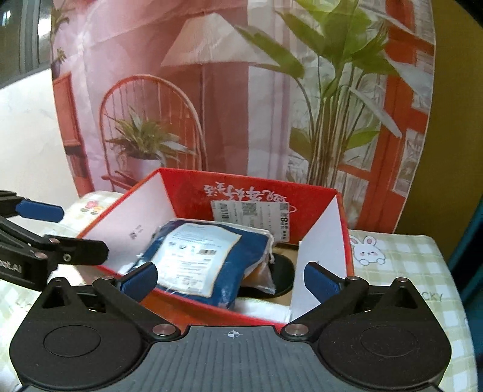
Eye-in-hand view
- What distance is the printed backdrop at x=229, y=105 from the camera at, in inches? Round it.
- ~18 inches
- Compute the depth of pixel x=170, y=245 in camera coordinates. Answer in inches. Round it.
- ~11 inches
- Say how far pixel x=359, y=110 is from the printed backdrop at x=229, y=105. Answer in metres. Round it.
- ~0.28 metres
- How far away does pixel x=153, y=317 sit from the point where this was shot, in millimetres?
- ~60 millimetres
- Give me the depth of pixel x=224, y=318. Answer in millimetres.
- ~158 millimetres
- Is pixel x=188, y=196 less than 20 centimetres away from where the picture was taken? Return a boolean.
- False
